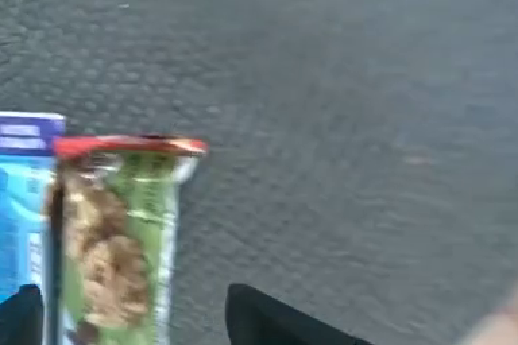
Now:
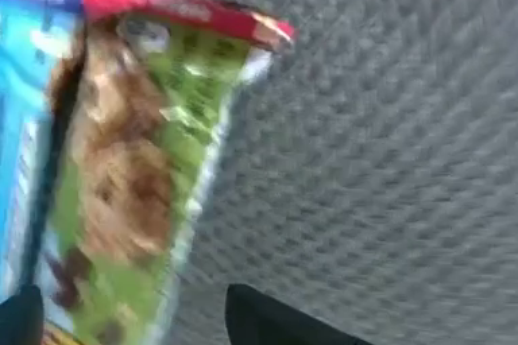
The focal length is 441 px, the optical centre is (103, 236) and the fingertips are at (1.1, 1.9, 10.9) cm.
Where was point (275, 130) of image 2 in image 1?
[212, 203]
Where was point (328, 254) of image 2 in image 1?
[280, 287]
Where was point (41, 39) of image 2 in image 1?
[31, 178]
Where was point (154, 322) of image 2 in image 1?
out of view
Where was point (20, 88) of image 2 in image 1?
[24, 213]
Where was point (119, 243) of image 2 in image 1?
[115, 311]
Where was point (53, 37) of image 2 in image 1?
[39, 175]
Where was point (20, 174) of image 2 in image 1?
[34, 273]
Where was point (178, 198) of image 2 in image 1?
[152, 270]
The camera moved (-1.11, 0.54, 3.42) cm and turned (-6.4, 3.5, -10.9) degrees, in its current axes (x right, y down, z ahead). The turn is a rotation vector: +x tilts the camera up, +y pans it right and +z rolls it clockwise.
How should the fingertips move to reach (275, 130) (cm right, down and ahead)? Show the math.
In image 1: (212, 203)
Lens distortion: small
Corrected for the turn = (212, 203) rotated by (6.4, -3.5, 10.9) degrees = (194, 173)
Shift in x = 194 − 275 = -81 px
Pixels from centre = 194 − 103 = 91 px
Depth = (focal length × move right − pixels from centre × move ahead) / shift = (441 × (-1.11) − 91 × 3.42) / (-81) = (-489.51 − 311.22) / (-81) = -800.73 / (-81) = 9.9 cm
Right of the camera = (x − centre x) × depth / focal length = (275 − 103) × 9.9 / 441 = 3.9 cm
Down from the camera = (y − centre y) × depth / focal length = (130 − 236) × 9.9 / 441 = -2.4 cm
Offset = (right, down, depth) − fingertips = (3.9, -2.4, 9.9) − (1.1, 1.9, 10.9) = (2.8, -4.3, -1.0) cm
Would closing now pinch that exact spot? no
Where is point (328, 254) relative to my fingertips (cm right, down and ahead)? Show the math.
In image 1: (280, 287)
Lens distortion: small
Corrected for the turn = (280, 287) rotated by (6.4, -3.5, 10.9) degrees = (240, 266)
Shift in x = 240 − 328 = -88 px
Pixels from centre = 240 − 103 = 137 px
Depth = (focal length × move right − pixels from centre × move ahead) / shift = (441 × (-1.11) − 137 × 3.42) / (-88) = (-489.51 − 468.54) / (-88) = -958.05 / (-88) = 10.9 cm
Right of the camera = (x − centre x) × depth / focal length = (328 − 103) × 10.9 / 441 = 5.6 cm
Down from the camera = (y − centre y) × depth / focal length = (254 − 236) × 10.9 / 441 = 0.4 cm
Offset = (right, down, depth) − fingertips = (5.6, 0.4, 10.9) − (1.1, 1.9, 10.9) = (4.5, -1.5, 0.0) cm
Would closing now pinch that exact spot? maybe
